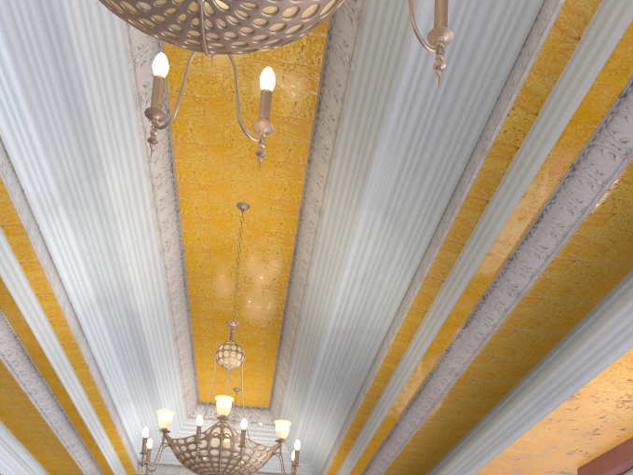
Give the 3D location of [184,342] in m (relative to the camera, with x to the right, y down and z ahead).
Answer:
(-1.34, 1.03, 8.22)

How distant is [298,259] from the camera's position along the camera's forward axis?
22.0ft

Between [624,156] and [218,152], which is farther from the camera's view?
[218,152]

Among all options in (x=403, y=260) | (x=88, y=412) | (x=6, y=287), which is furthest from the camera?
(x=88, y=412)

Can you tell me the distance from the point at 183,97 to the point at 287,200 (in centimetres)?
117

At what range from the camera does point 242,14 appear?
71.6 inches

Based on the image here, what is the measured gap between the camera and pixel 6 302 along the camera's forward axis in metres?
5.41

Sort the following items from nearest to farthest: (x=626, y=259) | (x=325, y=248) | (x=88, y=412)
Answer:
(x=626, y=259), (x=325, y=248), (x=88, y=412)

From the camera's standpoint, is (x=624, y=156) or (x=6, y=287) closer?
(x=624, y=156)

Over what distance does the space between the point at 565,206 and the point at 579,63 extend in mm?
734

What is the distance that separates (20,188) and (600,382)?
3.47 meters

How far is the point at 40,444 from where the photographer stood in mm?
8091

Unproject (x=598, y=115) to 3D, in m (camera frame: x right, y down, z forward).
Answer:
(1.15, -0.47, 3.57)

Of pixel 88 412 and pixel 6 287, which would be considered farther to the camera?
pixel 88 412

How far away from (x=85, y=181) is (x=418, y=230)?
2.06 meters

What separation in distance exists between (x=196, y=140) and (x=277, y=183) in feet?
2.17

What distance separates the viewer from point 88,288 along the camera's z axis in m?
6.28

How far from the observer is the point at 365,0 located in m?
4.31

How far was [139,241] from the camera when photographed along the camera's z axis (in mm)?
6030

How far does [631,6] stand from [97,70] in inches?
103

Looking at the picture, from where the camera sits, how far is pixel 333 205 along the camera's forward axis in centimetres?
561

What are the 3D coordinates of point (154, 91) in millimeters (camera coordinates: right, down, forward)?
(-411, -346, 2235)

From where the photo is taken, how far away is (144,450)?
5077mm
